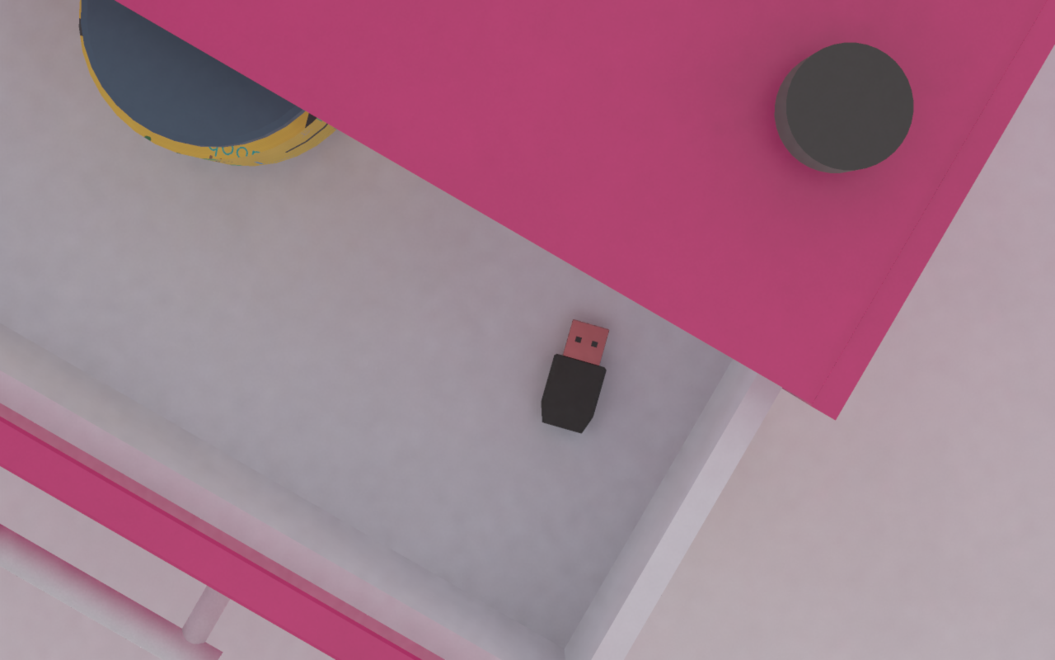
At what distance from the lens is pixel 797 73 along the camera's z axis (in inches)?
31.14

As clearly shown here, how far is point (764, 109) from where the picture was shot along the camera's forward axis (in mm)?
829

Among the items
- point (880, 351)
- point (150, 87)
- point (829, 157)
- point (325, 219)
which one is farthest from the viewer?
point (880, 351)

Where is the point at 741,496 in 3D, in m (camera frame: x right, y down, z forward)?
(0.098, 0.076, 1.404)

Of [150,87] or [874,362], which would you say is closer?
[150,87]

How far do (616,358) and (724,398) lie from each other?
5.9 cm

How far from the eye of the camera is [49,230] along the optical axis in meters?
0.967

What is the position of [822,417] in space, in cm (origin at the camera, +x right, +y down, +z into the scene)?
(13.5, 4.0, 140.3)

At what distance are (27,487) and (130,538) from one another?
57.5 centimetres

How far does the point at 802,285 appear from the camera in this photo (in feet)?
2.723

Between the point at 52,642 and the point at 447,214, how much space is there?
0.513 metres

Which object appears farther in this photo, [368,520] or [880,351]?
[880,351]

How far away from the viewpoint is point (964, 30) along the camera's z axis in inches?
32.59

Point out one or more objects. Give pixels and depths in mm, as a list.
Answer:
- cylinder (844, 108): 791 mm

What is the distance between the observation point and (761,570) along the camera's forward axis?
4.610ft

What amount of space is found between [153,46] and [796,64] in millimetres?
178

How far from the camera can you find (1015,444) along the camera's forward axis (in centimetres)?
140.3

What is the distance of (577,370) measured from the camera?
3.151 feet
